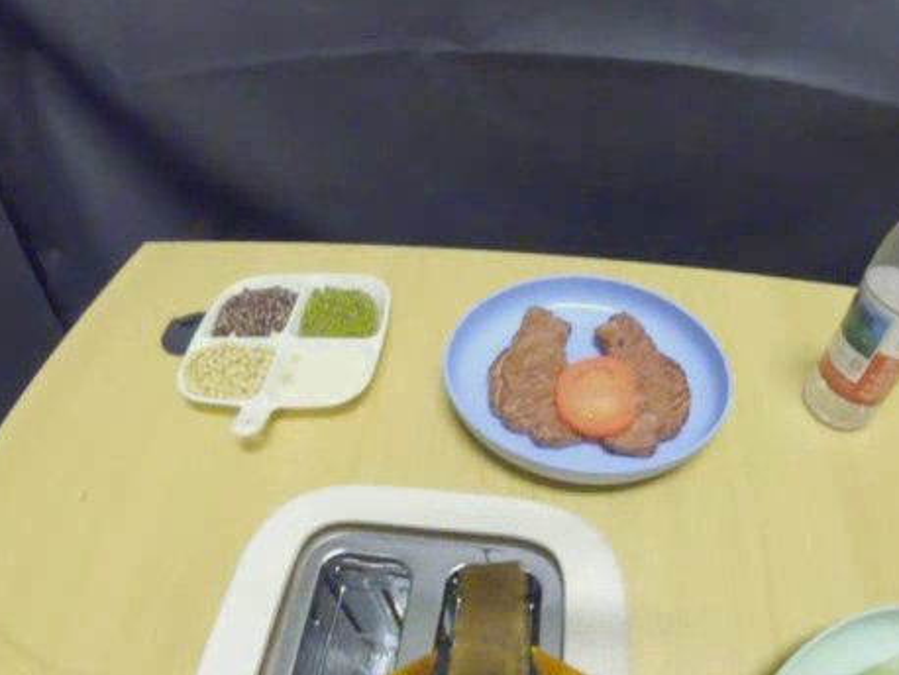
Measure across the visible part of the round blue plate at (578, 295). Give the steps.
Physical size: about 20.9 cm
Edges: (447, 357), (729, 404)
Apparent size = sqrt((729 - 447)^2 + (404 - 357)^2) = 286 px
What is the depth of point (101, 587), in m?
0.32
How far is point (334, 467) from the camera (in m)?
0.40
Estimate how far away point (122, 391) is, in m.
0.44
